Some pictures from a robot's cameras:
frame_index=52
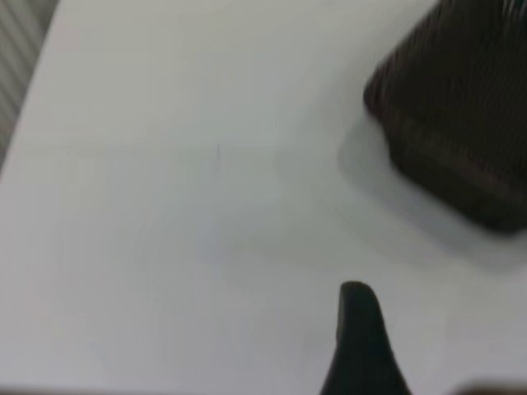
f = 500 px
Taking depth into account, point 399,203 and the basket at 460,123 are 11.1 cm apart.
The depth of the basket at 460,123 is 52.0 cm.
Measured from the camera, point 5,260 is 46.8 cm away.
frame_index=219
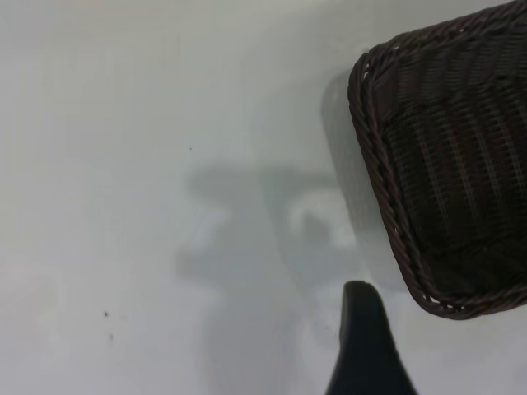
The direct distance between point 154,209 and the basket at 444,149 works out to 25.9 cm.
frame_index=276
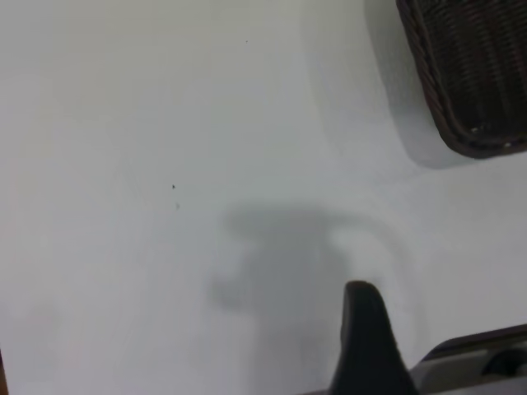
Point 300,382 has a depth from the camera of 49.7 cm.
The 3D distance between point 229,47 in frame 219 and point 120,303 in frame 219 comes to 24.7 cm.
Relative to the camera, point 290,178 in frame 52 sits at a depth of 50.6 cm.
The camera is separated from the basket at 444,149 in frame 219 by 44.1 cm.
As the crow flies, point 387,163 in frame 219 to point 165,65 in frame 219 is 22.3 cm.
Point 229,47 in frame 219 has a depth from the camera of 45.1 cm.
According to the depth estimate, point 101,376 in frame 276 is 51.3 cm from the camera.
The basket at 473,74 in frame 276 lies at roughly 48.8 cm from the camera.
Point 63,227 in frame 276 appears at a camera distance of 52.3 cm.
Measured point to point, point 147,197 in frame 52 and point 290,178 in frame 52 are 14.2 cm apart.
